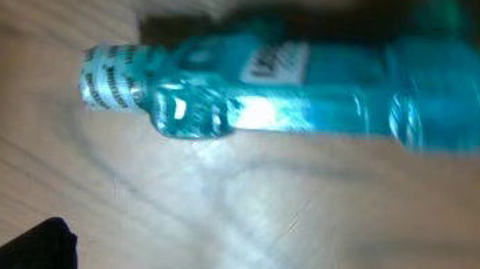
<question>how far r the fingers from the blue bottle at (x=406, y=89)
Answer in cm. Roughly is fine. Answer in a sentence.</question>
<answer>The gap is 9 centimetres.</answer>
